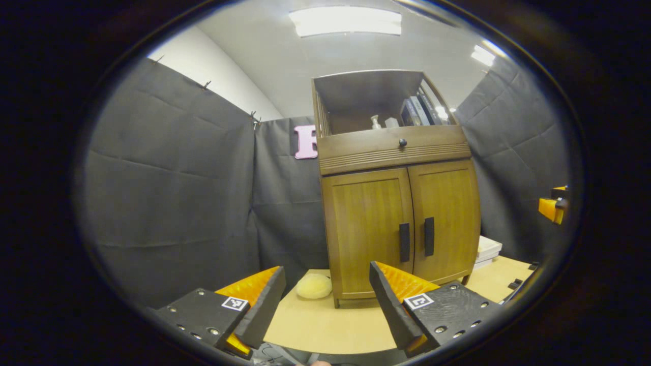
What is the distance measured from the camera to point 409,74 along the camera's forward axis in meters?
0.57

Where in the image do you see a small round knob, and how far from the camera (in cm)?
[402,143], 47.2 cm

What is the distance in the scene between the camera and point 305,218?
112.3 centimetres

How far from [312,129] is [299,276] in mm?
1362

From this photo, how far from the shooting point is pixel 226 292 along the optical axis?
7.8 centimetres

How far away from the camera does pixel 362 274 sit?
1.516 feet

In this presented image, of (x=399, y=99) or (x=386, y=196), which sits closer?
(x=386, y=196)

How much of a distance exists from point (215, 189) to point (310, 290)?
2.675 ft

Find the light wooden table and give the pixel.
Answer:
(325, 325)

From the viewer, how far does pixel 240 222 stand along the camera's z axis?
94.8 centimetres

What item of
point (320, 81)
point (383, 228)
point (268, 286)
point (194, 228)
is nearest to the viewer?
point (268, 286)

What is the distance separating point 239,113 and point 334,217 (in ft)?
4.32

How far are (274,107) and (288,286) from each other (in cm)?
317.3

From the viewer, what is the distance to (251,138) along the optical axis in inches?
51.49

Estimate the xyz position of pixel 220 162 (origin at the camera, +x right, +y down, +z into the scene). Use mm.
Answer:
(-679, -160, 896)

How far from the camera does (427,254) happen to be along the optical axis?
0.35m

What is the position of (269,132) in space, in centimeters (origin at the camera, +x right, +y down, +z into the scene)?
(-49.9, -52.7, 133.8)

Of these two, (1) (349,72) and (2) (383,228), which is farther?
(1) (349,72)

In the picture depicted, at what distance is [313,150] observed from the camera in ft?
4.17
